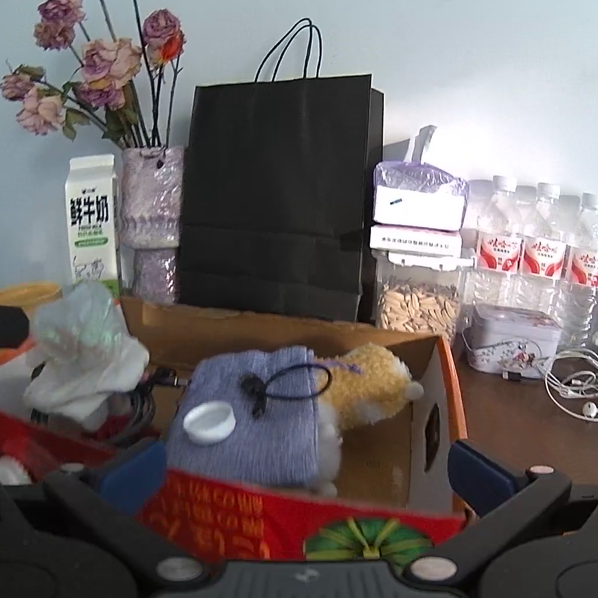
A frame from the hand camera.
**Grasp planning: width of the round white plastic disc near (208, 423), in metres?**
0.029

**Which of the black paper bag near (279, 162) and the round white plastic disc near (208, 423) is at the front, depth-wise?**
round white plastic disc

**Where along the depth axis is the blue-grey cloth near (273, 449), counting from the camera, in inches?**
8.6

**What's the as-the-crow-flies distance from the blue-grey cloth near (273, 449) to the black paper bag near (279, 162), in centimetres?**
39.6

